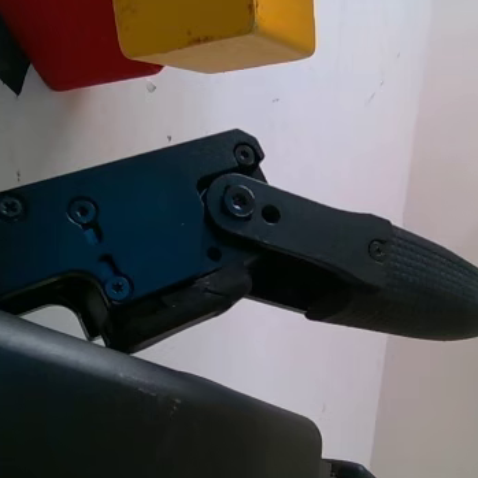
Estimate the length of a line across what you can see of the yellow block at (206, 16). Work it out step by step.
Real size ≈ 6.1 cm
Opposite edges: (115, 16), (312, 16)
Apparent size = 312 - 115 = 197 px
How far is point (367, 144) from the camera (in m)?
0.523
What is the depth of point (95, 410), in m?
0.061
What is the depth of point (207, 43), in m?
0.148
